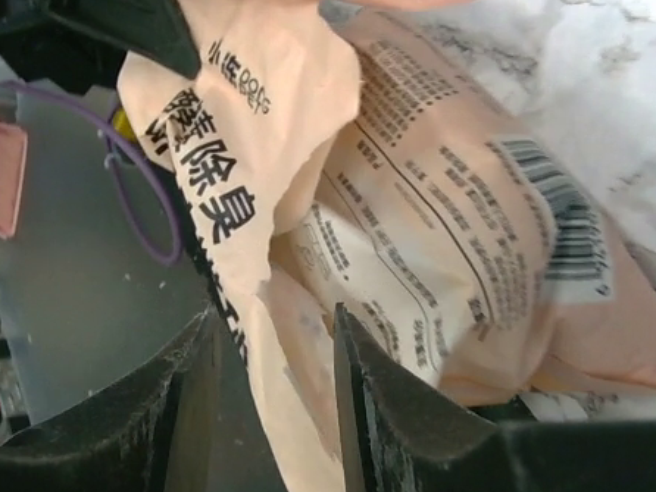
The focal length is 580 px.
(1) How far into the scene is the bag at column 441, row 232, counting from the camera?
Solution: Roughly 20.1 cm.
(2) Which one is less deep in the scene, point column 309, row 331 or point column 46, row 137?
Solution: Point column 309, row 331.
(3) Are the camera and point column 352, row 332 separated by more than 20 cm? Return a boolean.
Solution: False
